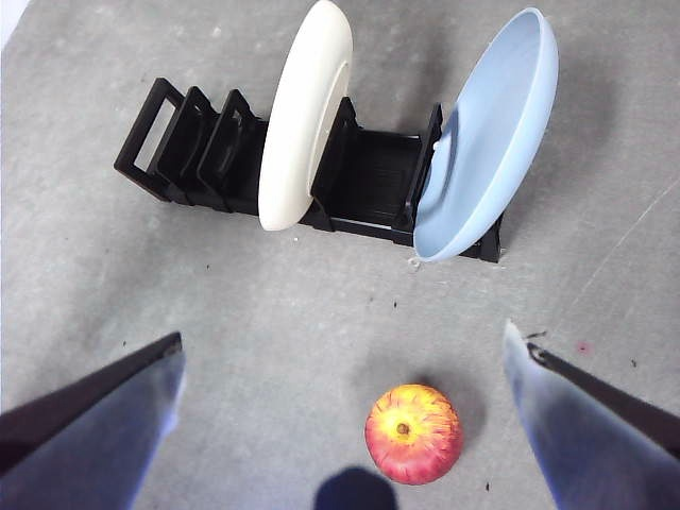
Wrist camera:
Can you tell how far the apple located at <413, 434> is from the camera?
345 millimeters
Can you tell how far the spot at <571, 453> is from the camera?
102 millimeters
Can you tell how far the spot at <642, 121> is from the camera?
436 millimeters
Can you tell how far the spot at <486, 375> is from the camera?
401 millimeters
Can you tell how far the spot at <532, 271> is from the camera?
419 millimeters
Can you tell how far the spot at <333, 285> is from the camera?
471 millimeters
